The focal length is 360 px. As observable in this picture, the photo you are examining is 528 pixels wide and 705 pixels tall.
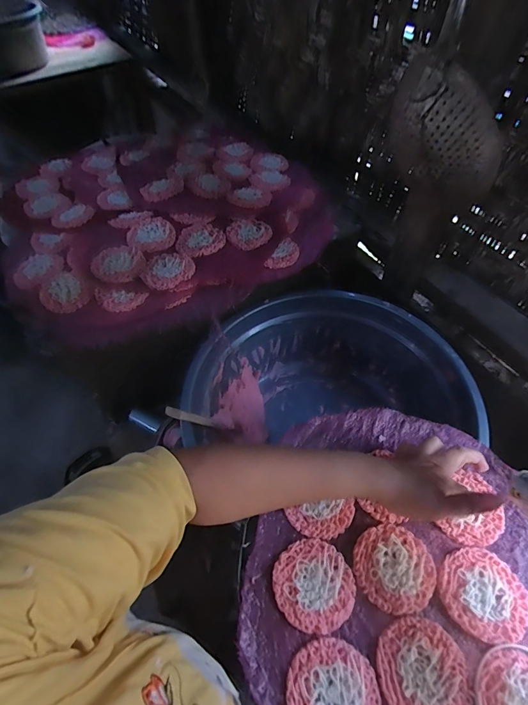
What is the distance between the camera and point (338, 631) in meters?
0.345

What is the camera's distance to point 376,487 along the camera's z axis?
1.090ft

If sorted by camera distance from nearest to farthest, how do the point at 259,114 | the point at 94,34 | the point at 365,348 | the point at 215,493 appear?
the point at 215,493 < the point at 365,348 < the point at 259,114 < the point at 94,34

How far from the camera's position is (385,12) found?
23.67 inches

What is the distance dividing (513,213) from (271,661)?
707 mm

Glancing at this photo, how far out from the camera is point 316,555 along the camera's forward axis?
37.5cm

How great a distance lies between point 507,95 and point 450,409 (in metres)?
0.469

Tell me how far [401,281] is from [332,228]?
16.5cm

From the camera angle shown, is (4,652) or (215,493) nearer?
(4,652)

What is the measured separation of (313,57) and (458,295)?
24.34 inches

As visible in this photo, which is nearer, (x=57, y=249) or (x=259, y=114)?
(x=57, y=249)

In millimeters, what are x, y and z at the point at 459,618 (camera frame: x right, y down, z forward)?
(189, 258, 345)

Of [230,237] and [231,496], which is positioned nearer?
[231,496]

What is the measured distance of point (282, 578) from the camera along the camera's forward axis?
0.365 meters

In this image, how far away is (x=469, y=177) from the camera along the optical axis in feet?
1.432

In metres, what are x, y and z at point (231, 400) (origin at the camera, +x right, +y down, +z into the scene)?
(-0.056, 0.083, 0.617)

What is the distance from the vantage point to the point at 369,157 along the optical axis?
793mm

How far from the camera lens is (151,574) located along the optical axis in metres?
0.296

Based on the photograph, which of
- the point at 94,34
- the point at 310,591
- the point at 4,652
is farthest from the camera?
the point at 94,34

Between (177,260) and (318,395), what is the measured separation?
36.7 centimetres

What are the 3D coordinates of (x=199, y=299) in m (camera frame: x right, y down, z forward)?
(-0.096, -0.078, 0.529)

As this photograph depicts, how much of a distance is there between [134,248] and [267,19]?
73.4 cm

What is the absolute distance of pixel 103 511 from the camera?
0.249 m
